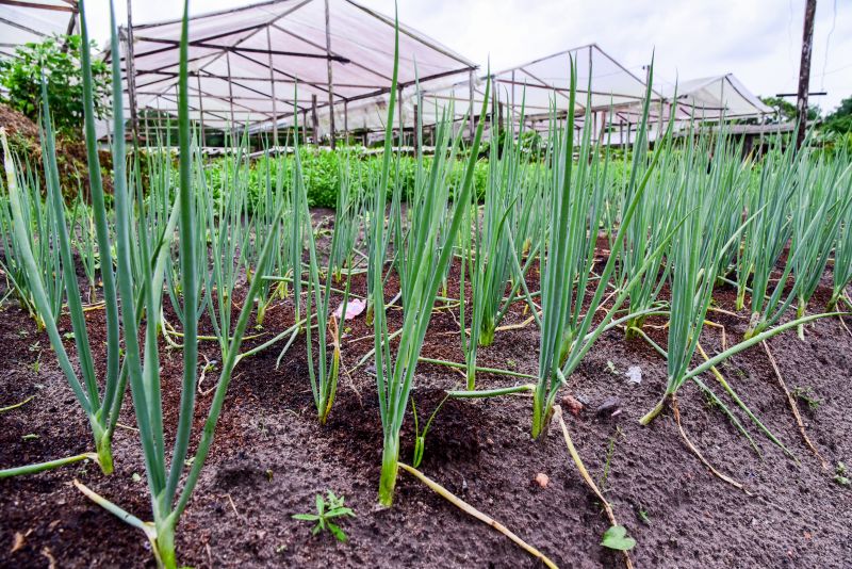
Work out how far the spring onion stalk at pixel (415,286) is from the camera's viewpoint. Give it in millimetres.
471
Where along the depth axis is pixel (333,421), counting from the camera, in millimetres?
651
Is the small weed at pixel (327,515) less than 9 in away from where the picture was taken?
No.
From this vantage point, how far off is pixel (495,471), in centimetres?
59.6
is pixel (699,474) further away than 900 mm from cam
No.
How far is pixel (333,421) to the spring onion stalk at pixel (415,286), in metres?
0.250
